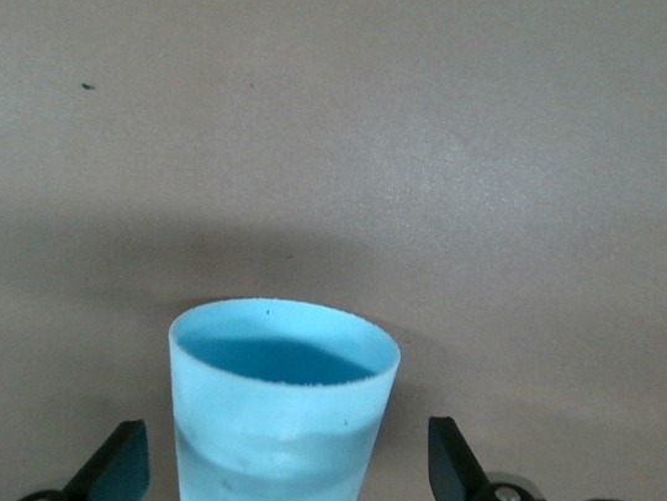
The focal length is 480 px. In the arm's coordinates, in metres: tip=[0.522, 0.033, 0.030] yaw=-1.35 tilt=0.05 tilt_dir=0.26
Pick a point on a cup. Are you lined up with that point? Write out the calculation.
Cup: pixel (298, 463)
Going straight down, the gripper lands at: (288, 428)
Gap right in the image ~ 0.004 m
Gap up in the image ~ 0.001 m
Image right, in the arm's axes = (cos(yaw), sin(yaw)) = (cos(-1.35), sin(-1.35)) = (0.219, -0.976)
Image up, in the arm's axes = (-sin(yaw), cos(yaw)) = (0.976, 0.219)
Move = gap right * image right + gap up * image up = 0.004 * (0.219, -0.976) + 0.001 * (0.976, 0.219) = (0.002, -0.004) m
Target = tip + move = (0.522, 0.033) + (0.002, -0.004) = (0.524, 0.029) m
Length of the move = sqrt(0.002**2 + (-0.004)**2) = 0.004 m
Lined up (within 0.02 m)? 0.004 < 0.02, so yes
